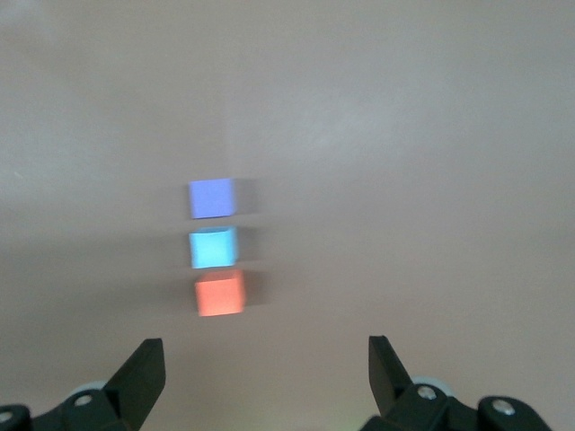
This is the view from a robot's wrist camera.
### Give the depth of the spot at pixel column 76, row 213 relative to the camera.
61.3 cm

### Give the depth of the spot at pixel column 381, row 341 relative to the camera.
13.8 cm

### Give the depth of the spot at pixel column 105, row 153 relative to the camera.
60.1 cm

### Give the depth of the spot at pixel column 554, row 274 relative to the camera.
65.3 cm

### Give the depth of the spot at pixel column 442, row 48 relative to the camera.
59.0 cm

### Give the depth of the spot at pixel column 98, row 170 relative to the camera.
60.4 cm

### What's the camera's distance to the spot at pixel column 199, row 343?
65.6 cm

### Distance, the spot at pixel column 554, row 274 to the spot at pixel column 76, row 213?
88.9 cm

